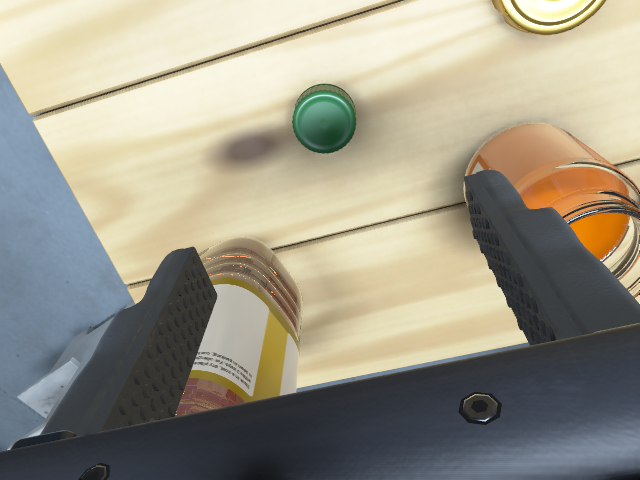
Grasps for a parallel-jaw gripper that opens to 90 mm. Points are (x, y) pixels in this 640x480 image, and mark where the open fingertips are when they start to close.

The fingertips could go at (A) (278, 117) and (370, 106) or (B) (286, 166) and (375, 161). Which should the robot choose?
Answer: A

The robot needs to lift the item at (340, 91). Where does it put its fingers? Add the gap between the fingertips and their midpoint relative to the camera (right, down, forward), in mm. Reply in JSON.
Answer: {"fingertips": [[276, 112], [373, 120]], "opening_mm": 56, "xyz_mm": [3, -71, 292]}

